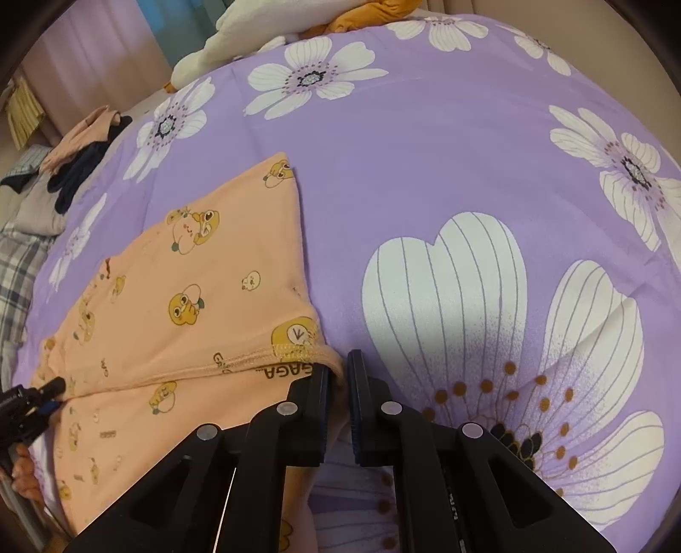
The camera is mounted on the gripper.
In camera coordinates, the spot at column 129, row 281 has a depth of 6.7 in.
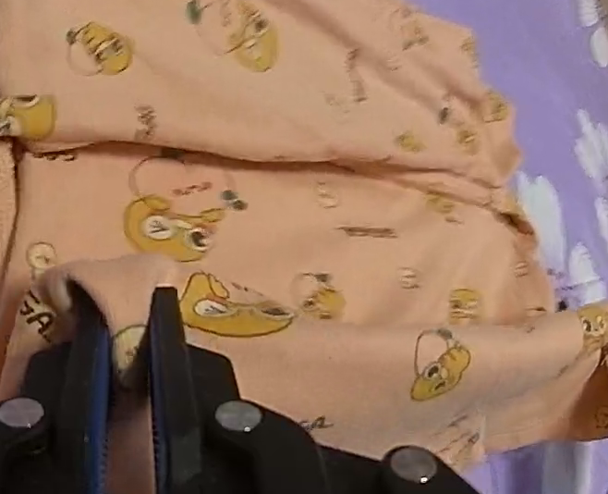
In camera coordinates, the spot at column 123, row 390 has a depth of 4.1 in.
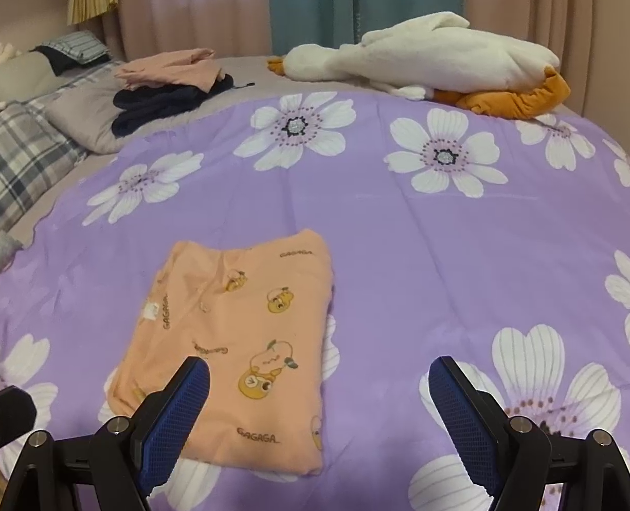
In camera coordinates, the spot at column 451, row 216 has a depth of 15.9 in.
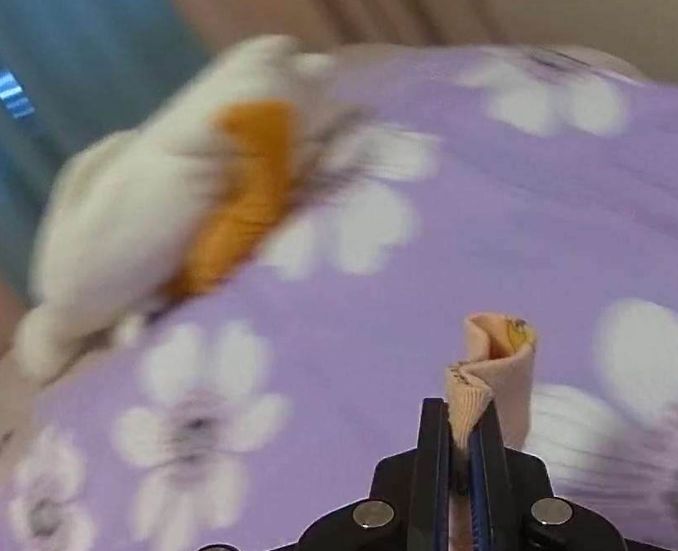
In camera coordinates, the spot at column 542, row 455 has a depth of 10.1 in.
